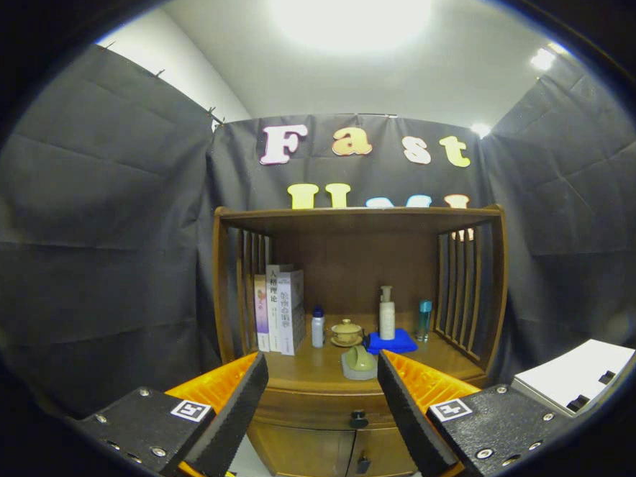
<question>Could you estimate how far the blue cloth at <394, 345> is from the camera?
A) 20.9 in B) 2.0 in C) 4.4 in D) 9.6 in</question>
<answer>A) 20.9 in</answer>
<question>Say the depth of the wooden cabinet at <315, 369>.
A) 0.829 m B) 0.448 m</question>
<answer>B) 0.448 m</answer>
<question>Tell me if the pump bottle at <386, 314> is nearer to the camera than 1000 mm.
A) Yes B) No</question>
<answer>A) Yes</answer>
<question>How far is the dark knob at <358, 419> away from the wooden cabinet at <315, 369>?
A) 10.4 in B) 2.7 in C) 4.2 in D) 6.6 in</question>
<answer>D) 6.6 in</answer>
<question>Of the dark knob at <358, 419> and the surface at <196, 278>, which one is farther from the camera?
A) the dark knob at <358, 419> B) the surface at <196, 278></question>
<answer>B) the surface at <196, 278></answer>
